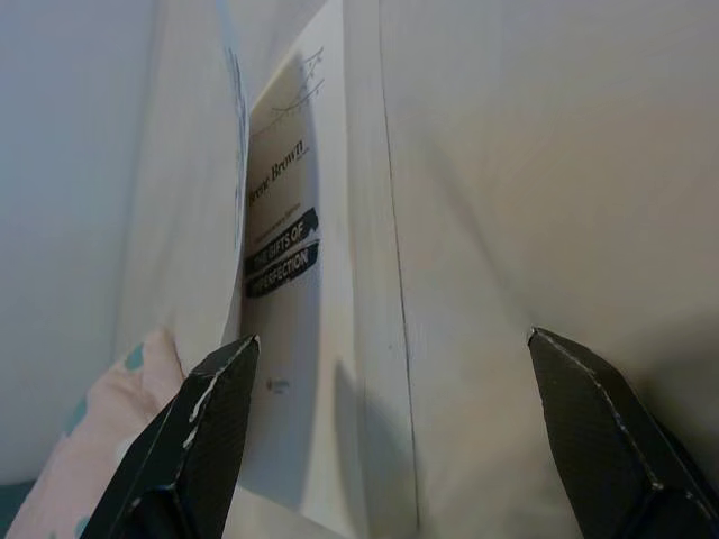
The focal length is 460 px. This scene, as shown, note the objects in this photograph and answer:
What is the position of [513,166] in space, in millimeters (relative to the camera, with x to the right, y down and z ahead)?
(35, -24, 106)

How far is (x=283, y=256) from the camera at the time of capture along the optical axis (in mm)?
180

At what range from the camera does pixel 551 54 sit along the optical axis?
0.099m

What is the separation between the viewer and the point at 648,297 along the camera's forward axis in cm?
8.4

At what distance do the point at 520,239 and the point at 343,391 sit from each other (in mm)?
70

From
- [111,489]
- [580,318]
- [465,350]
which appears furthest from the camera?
[465,350]

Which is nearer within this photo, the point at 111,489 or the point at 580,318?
the point at 111,489

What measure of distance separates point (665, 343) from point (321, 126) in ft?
0.441

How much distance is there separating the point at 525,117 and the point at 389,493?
10.3 cm

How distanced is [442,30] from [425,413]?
0.354 ft

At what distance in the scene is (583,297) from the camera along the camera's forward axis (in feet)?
0.306

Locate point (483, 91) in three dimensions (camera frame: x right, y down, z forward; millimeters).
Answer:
(31, -45, 115)

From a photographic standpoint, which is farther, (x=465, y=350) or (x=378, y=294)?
(x=378, y=294)

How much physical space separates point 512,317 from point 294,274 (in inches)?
3.52

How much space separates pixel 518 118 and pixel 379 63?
6.6 cm

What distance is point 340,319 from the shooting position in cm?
14.7

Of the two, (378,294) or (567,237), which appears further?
(378,294)

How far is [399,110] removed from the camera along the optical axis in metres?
0.142

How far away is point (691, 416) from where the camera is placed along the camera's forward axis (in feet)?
0.255

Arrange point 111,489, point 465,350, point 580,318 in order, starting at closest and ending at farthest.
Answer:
point 111,489, point 580,318, point 465,350

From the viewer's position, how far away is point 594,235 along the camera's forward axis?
0.091 metres

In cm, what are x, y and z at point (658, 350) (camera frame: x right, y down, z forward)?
(5.4, 1.5, 8.2)

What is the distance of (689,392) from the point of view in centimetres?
7.8
